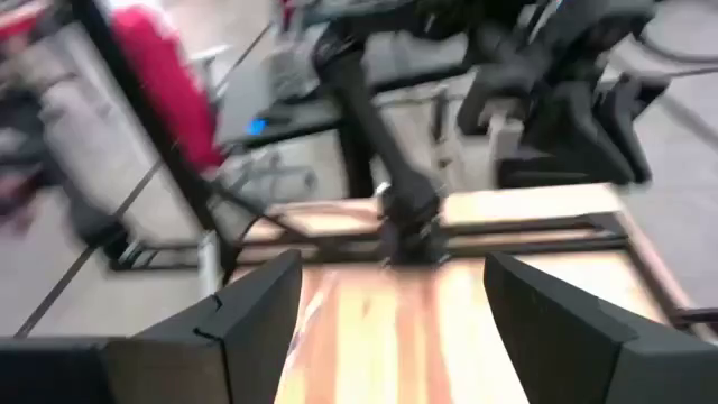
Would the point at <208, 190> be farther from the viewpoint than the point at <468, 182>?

Nope.

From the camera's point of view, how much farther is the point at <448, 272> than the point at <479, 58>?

30.8 cm.

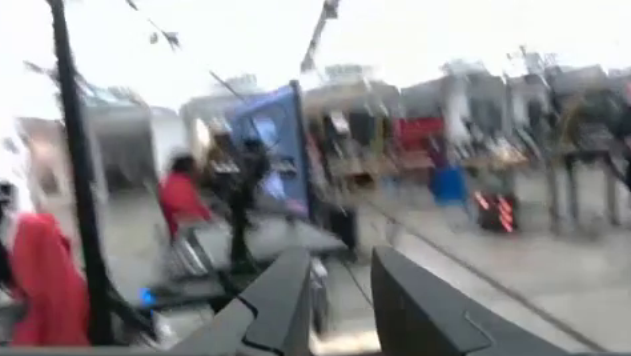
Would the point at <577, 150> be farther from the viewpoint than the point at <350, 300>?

Yep.

